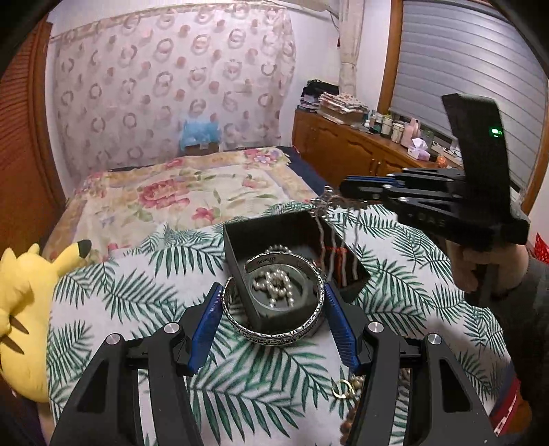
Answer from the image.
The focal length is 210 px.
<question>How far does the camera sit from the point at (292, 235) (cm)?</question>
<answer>29.7cm.</answer>
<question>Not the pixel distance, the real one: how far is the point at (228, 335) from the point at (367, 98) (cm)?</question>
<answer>217.1cm.</answer>
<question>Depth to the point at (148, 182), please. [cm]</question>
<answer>98.2cm.</answer>
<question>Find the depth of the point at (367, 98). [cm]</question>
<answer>157.4cm.</answer>
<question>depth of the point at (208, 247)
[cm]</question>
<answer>29.1cm.</answer>
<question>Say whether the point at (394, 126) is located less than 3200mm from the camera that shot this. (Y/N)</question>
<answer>Y.</answer>
